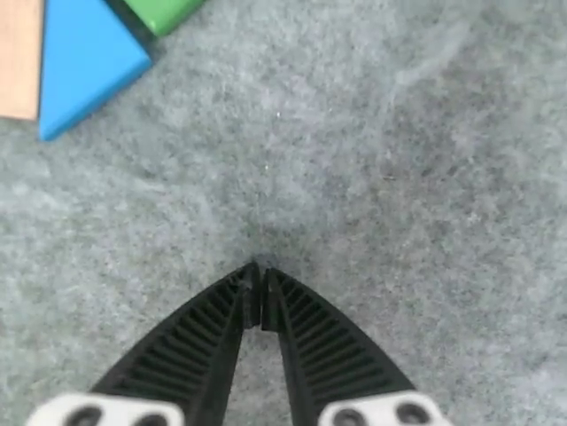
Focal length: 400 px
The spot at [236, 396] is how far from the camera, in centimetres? The camera sees the spot at [236, 396] at a depth of 12.6 centimetres.
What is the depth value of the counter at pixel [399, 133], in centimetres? The counter at pixel [399, 133] appears at a camera distance of 11.8 centimetres.
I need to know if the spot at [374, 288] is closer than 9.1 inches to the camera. Yes
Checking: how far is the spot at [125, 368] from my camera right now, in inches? In this image, the depth of the spot at [125, 368] is roughly 3.2 inches.
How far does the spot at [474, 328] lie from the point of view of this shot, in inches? The z-distance from the camera to the spot at [474, 328] is 5.2 inches.
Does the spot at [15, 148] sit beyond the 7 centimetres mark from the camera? Yes
